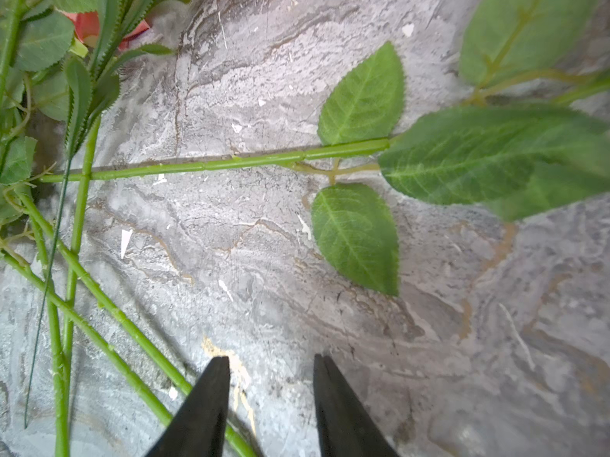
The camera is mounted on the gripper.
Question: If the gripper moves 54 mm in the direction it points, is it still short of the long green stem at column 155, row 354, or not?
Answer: No.

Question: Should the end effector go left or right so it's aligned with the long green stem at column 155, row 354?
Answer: Left.

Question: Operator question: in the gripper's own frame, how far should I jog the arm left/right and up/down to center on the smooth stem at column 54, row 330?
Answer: 151 mm left, 54 mm down.

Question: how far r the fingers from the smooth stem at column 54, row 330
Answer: 173 mm.

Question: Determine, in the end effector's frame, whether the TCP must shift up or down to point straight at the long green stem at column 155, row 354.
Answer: Down.

